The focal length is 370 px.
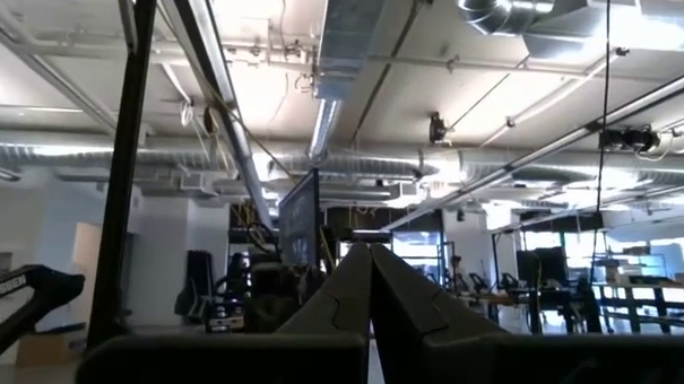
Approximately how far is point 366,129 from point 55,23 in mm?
2794

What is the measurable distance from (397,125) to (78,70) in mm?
2954

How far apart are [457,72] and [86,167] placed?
3.93 metres

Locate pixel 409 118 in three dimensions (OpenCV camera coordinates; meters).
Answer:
(0.704, -0.768, 3.821)

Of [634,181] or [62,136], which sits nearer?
[62,136]

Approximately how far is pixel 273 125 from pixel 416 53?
168.3cm

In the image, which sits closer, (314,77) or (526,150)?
(314,77)

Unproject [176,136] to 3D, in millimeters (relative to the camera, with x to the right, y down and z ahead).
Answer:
(-1832, -620, 4036)

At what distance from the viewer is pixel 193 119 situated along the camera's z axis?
3629 mm

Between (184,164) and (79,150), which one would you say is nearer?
(79,150)

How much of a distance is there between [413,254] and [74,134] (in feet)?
13.99

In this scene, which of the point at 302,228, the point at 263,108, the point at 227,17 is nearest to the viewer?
the point at 302,228

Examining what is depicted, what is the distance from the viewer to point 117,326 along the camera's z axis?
0.69 metres

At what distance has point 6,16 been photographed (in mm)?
2399

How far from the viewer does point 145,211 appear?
16.725ft

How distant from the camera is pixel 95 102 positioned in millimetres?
3261

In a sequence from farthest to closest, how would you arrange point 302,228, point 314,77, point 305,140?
point 305,140
point 314,77
point 302,228

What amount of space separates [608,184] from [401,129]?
2694 mm

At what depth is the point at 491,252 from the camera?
16.562 feet

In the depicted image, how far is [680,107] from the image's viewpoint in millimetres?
3522

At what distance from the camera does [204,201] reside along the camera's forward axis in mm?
5296

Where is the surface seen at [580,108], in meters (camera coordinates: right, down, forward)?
(2.305, -0.802, 3.541)

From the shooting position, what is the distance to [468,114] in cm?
374.7
